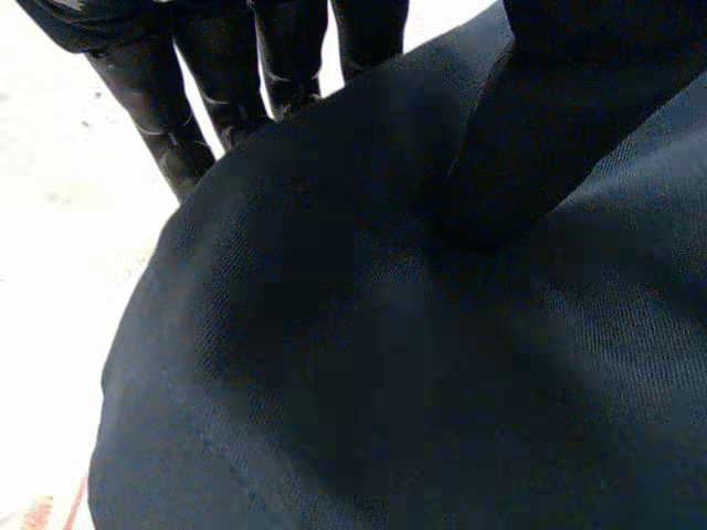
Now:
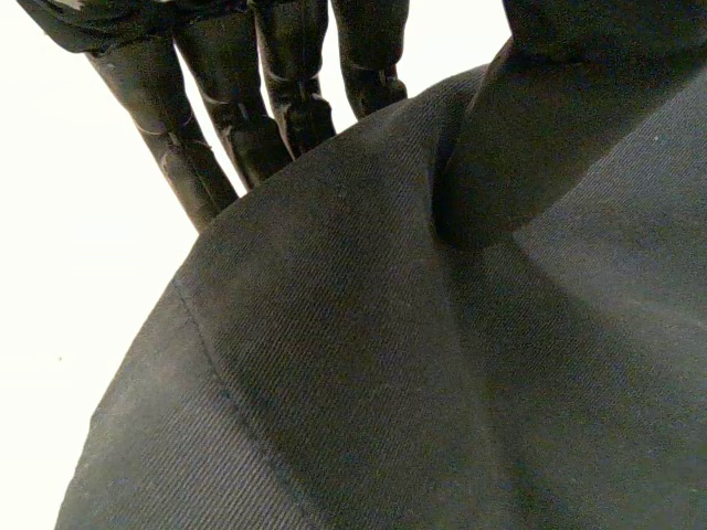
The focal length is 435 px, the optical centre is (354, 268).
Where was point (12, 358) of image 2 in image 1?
out of view
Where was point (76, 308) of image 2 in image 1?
out of view
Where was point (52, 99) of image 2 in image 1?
out of view
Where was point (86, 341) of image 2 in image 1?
out of view
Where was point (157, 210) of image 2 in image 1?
[14, 152]
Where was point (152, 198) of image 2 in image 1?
[5, 133]
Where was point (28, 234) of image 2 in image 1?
out of view
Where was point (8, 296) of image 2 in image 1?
out of view
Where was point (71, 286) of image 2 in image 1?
out of view
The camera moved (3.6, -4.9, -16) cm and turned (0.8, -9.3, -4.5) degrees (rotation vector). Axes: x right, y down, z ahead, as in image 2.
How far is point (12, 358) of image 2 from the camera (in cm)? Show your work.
Same point in image 1: out of view, so can't triangulate
Estimated depth ≈ 54.7 cm
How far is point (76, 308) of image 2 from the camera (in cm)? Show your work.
Same point in image 1: out of view, so can't triangulate
Estimated depth ≈ 58.7 cm
